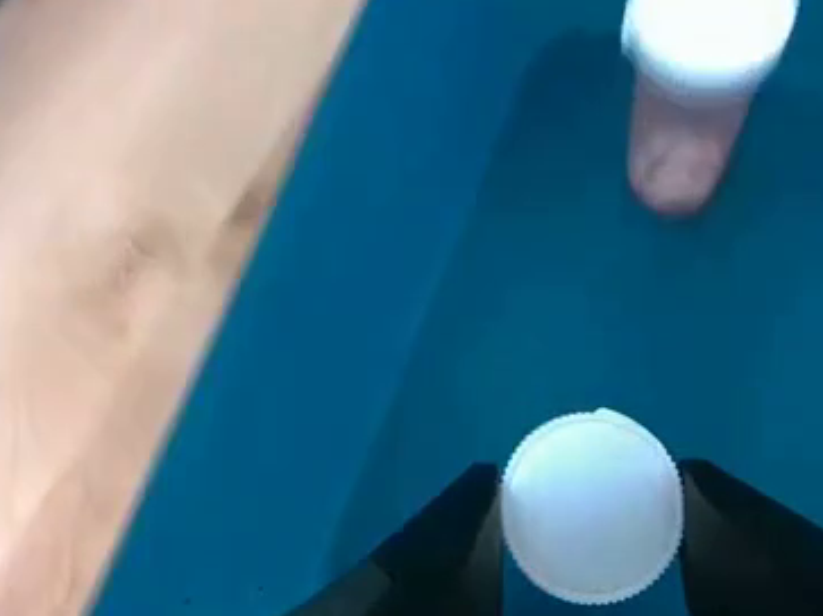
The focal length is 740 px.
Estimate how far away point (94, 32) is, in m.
0.211
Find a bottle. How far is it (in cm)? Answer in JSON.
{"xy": [710, 7], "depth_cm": 12.2}
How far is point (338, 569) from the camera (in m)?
0.173
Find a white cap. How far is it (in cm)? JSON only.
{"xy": [590, 476], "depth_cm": 9.9}
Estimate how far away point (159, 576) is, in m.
0.117
